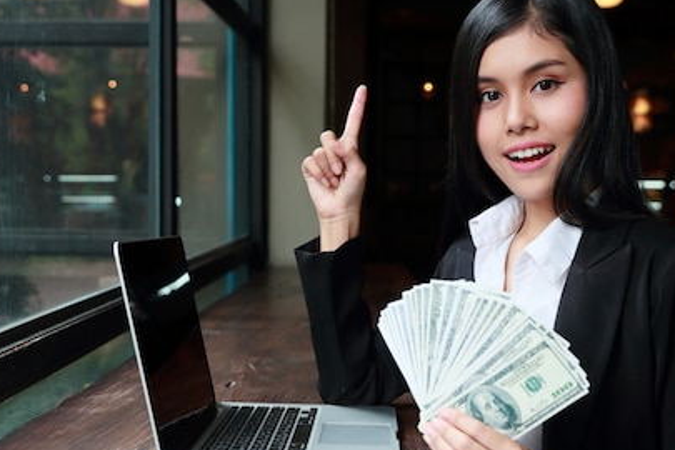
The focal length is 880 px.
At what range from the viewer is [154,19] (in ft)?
8.47

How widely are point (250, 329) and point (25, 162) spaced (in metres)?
0.77

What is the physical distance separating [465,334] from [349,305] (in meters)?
0.44

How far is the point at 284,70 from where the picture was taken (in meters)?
4.47

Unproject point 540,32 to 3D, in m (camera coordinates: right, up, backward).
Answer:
(0.28, 0.26, -1.21)

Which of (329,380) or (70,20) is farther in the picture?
(70,20)

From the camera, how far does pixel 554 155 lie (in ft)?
4.03

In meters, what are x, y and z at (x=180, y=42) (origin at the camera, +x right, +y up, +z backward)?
(-0.50, 0.58, -2.85)

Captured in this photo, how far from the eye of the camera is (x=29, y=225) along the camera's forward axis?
1862mm

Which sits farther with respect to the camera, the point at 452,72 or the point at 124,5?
the point at 124,5

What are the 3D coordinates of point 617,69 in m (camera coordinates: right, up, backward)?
(0.38, 0.21, -1.20)

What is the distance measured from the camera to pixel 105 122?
2.79m

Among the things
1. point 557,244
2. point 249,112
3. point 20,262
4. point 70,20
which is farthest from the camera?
point 249,112

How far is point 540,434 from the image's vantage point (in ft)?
4.05

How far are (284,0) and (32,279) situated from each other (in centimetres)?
299

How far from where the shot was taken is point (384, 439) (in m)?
1.22

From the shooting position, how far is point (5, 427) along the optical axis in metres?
1.42

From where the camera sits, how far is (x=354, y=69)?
597 cm

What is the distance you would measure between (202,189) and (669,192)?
25.0ft

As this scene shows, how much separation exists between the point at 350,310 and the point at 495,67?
453 millimetres

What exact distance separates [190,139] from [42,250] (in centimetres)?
151

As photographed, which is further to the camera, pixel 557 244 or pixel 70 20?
pixel 70 20

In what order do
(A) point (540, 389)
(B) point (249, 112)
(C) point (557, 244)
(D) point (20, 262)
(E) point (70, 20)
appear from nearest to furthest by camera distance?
(A) point (540, 389) < (C) point (557, 244) < (D) point (20, 262) < (E) point (70, 20) < (B) point (249, 112)
